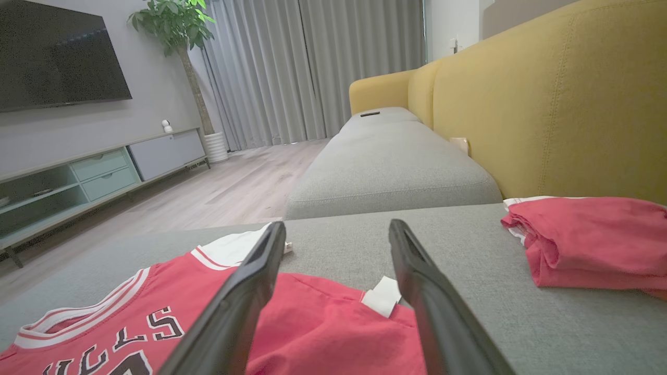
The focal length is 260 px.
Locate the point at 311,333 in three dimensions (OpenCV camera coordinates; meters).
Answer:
(-0.015, 0.087, 0.179)

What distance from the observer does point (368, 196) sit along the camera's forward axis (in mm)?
636

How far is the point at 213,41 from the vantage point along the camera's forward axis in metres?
3.54

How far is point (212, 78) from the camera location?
3.75m

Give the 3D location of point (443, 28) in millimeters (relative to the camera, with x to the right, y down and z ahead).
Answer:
(977, -1611, 2243)

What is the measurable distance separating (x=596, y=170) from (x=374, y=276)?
0.52m

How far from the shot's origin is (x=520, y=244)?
29.1cm

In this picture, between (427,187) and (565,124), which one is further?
(427,187)

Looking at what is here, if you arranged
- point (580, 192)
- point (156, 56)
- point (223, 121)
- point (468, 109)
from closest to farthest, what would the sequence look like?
point (580, 192) < point (468, 109) < point (156, 56) < point (223, 121)

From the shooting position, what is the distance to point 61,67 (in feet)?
6.06

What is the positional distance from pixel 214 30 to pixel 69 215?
122.53 inches

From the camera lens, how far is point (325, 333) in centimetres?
17.7

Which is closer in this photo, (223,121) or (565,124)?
(565,124)

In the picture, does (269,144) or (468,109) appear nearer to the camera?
(468,109)

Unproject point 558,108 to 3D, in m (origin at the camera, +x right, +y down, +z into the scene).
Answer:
(0.413, -0.185, 0.456)

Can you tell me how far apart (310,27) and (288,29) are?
0.30m

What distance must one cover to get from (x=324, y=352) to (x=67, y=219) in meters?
2.31

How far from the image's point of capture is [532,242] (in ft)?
0.88

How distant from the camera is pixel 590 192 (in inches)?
19.17

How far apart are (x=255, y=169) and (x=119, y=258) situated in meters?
2.29

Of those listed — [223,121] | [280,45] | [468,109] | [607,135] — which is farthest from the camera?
[223,121]

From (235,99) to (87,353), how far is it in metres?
4.22

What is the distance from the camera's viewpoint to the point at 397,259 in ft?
0.29
